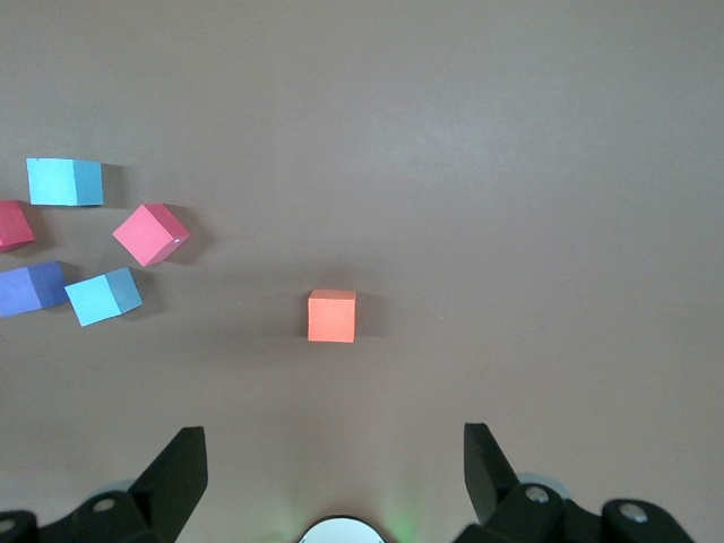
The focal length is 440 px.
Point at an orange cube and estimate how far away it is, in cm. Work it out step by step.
Pixel: (330, 306)
Edge pixels: (330, 340), (332, 289)
Span in the image = √((332 - 330)² + (340 - 289)²) = 51 px
Actual span ≈ 7.1 cm
Distance from the camera = focal length · actual span / span in the image = 440 · 7.1 / 51 = 61.3 cm
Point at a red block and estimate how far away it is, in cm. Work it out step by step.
Pixel: (152, 232)
Edge pixels: (130, 252), (172, 214)
Span in the image = √((172 - 130)² + (252 - 214)²) = 57 px
Actual span ≈ 7.5 cm
Distance from the camera = focal length · actual span / span in the image = 440 · 7.5 / 57 = 57.9 cm
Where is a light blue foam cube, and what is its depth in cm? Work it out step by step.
Pixel: (104, 296)
Edge pixels: (97, 276), (110, 317)
Span in the image = √((110 - 97)² + (317 - 276)²) = 43 px
Actual span ≈ 5.8 cm
Distance from the camera = focal length · actual span / span in the image = 440 · 5.8 / 43 = 59.3 cm
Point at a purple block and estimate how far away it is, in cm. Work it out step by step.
Pixel: (34, 287)
Edge pixels: (25, 267), (35, 309)
Span in the image = √((35 - 25)² + (309 - 267)²) = 43 px
Actual span ≈ 5.9 cm
Distance from the camera = focal length · actual span / span in the image = 440 · 5.9 / 43 = 60.4 cm
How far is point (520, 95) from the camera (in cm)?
59.1
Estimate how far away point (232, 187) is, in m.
0.62
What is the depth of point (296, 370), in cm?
66.5
